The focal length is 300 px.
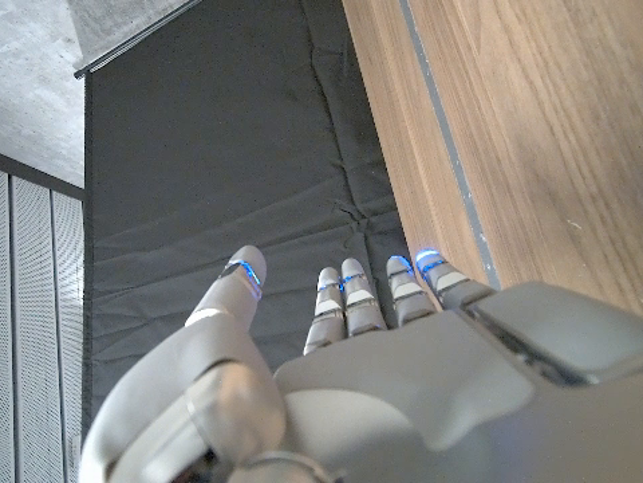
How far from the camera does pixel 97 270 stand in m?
0.769

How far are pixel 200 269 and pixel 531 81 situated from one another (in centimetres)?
69.1

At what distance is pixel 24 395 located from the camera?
3.497 feet

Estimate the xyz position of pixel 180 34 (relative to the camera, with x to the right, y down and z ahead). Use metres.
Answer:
(-0.433, -0.576, 0.886)

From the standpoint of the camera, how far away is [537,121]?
178 mm

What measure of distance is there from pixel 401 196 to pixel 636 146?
14.37 inches

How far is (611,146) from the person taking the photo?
14.1 centimetres

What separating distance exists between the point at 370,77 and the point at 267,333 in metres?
0.515

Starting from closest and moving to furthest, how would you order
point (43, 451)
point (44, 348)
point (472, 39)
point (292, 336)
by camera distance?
point (472, 39) → point (292, 336) → point (43, 451) → point (44, 348)

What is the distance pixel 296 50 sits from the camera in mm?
758

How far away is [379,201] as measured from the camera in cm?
63.9

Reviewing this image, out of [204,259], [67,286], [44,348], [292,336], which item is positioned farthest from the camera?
[67,286]

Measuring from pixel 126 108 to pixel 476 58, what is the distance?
100.4 centimetres

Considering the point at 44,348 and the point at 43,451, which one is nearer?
the point at 43,451

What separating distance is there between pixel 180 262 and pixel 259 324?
0.845 ft

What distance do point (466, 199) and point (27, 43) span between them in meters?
1.318

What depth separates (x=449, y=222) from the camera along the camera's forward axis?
1.084 ft

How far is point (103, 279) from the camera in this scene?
2.485 feet

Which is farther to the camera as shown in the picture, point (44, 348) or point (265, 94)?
point (44, 348)

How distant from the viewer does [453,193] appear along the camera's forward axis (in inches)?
12.01

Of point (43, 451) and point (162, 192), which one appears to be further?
point (43, 451)

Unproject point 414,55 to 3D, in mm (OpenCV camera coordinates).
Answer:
(92, -172, 324)

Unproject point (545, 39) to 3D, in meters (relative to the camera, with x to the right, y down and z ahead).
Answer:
(0.106, -0.088, 0.161)
